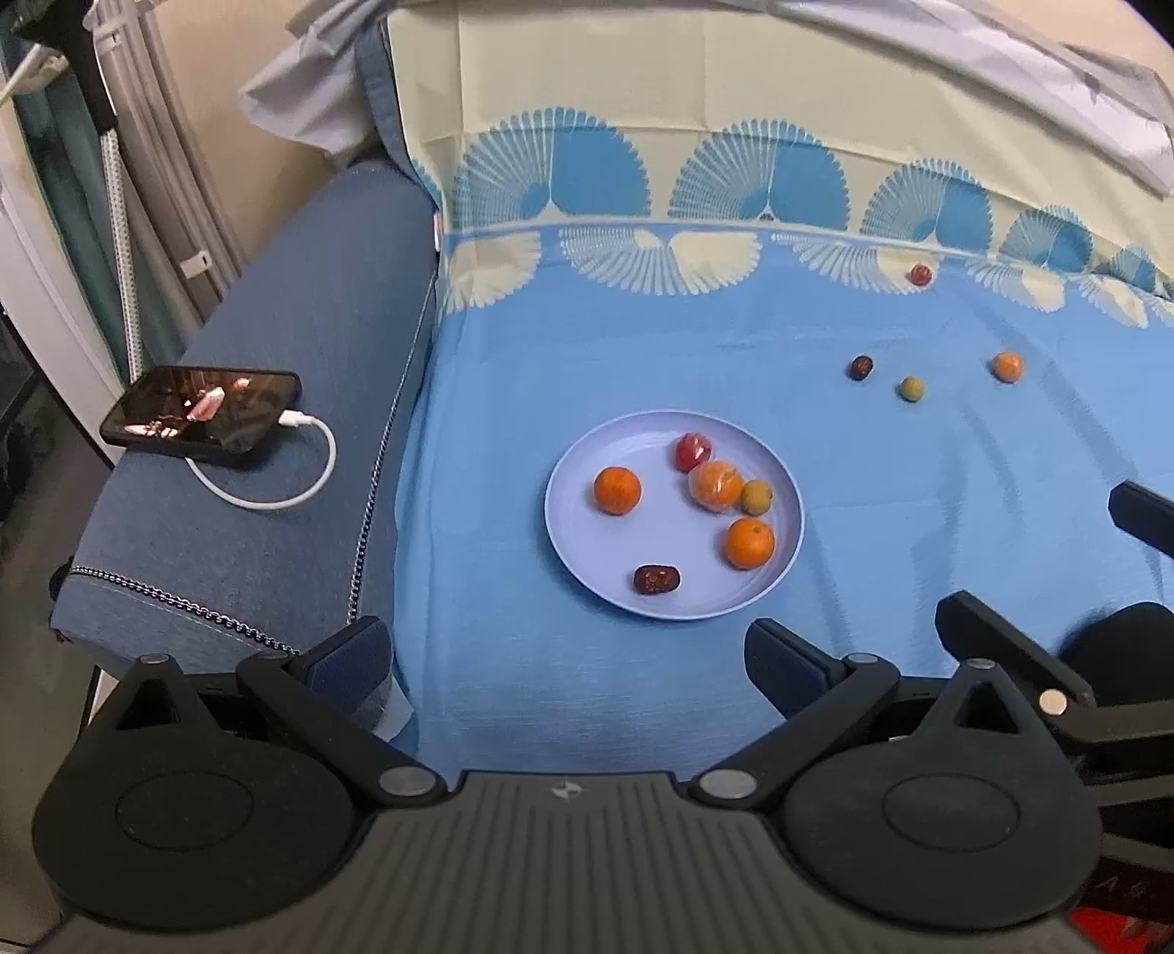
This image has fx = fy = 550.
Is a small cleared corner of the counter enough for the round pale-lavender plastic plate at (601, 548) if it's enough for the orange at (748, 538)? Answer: no
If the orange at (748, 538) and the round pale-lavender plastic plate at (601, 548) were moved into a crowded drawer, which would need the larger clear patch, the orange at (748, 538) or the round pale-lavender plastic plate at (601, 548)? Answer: the round pale-lavender plastic plate
